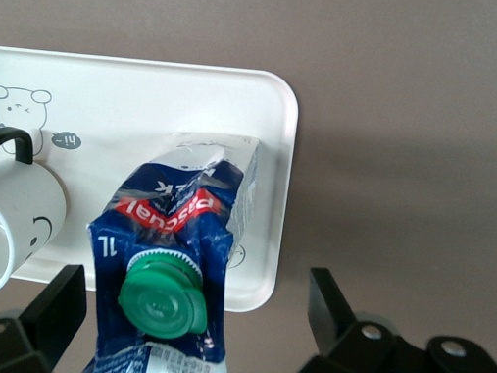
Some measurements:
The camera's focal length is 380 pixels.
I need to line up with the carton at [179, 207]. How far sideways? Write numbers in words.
Left by one centimetre.

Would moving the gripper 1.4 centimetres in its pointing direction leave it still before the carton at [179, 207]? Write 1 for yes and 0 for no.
1

